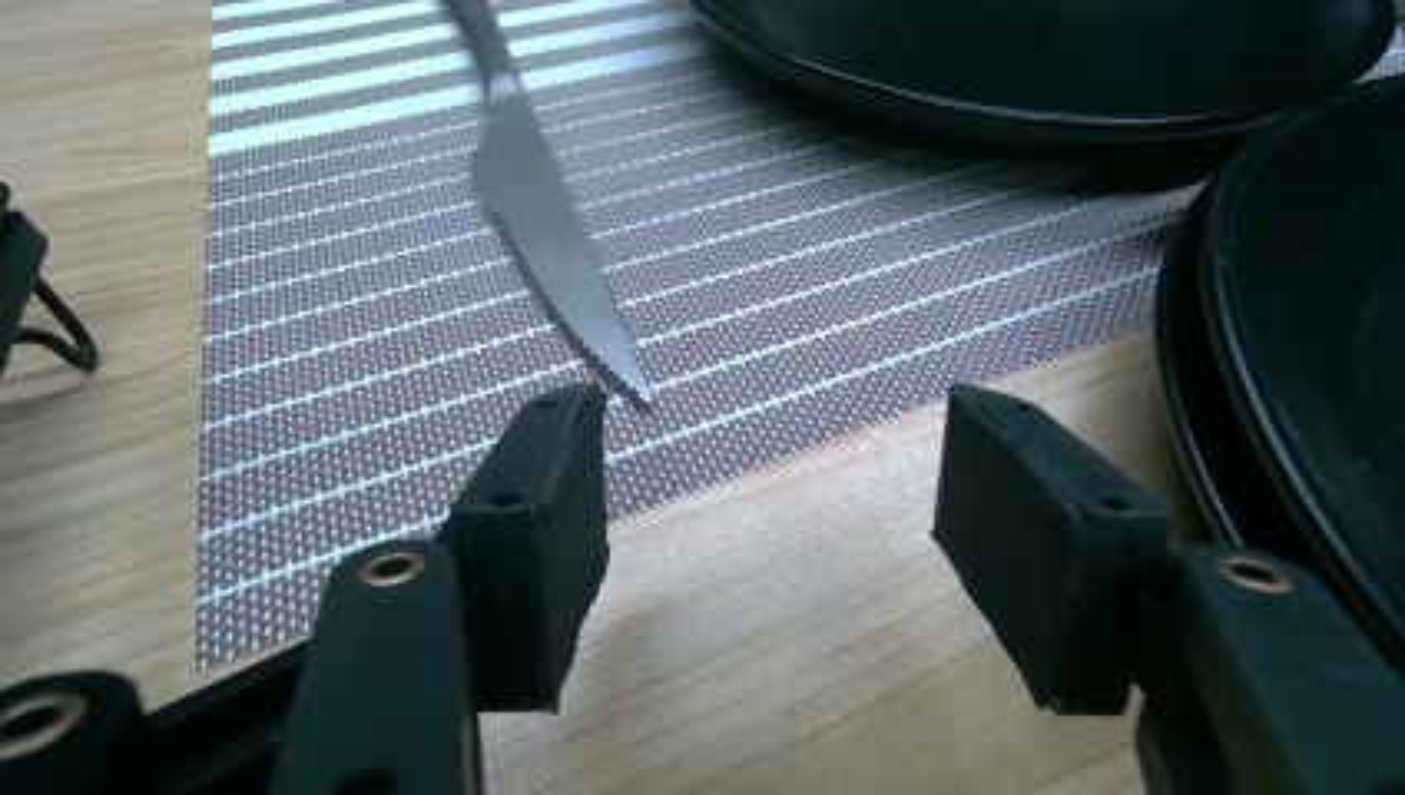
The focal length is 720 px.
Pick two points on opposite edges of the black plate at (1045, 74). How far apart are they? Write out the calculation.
True size: about 14.6 cm
Edge pixels: (780, 74), (1360, 74)
Size in pixels = 1360 - 780 = 580 px
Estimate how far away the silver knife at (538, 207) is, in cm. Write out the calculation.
True size: about 1.9 cm
Edge pixels: (500, 224), (567, 195)
Size in pixels = sqrt((567 - 500)^2 + (224 - 195)^2) = 73 px
Distance from the camera = focal length * true size / size in pixels = 720 * 1.9 / 73 = 18.7 cm
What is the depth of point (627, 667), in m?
0.11
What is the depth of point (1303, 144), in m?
0.14
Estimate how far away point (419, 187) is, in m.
0.19
